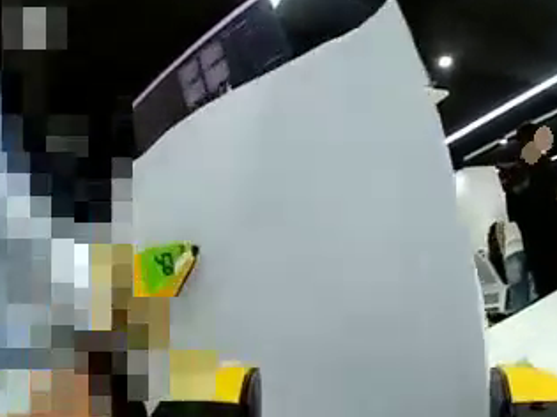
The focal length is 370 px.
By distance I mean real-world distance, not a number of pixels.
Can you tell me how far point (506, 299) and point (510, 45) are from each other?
8.065ft

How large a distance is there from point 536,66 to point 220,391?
173.75 inches

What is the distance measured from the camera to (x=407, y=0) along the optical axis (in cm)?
245.3

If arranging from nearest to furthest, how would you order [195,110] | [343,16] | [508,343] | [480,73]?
[508,343] < [195,110] < [343,16] < [480,73]

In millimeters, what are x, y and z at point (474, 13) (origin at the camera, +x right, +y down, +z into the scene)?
(1576, -1701, 2524)

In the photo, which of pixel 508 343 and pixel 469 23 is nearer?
pixel 508 343

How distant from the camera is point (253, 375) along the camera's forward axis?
10.4cm

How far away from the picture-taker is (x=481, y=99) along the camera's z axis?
3.802 metres

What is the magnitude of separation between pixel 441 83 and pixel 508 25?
3.165 feet

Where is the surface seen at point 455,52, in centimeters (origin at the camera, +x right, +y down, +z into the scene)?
(162.6, -153.0, 304.4)

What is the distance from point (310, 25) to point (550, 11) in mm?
2214

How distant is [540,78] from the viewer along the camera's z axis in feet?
10.801

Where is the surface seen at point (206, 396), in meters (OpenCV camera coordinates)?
(-0.022, 0.051, 0.092)

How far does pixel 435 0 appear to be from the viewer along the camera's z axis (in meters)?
2.436

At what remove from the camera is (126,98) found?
3.194 meters

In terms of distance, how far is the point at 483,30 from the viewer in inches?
107.45

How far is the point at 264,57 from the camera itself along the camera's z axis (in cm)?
77.2

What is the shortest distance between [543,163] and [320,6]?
1948 millimetres

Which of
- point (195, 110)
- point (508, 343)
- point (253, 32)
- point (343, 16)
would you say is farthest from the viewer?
point (343, 16)

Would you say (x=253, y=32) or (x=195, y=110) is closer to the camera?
(x=253, y=32)

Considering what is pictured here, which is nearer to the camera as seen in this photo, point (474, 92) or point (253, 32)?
point (253, 32)

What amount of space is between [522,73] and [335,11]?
236.7cm

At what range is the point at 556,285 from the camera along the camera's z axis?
1.685m
